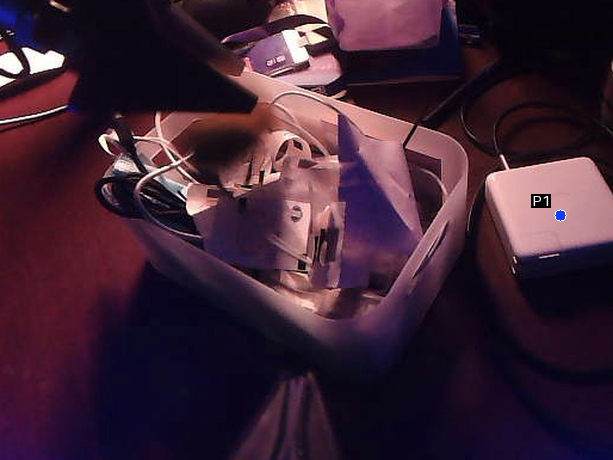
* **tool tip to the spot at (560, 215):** 315 mm
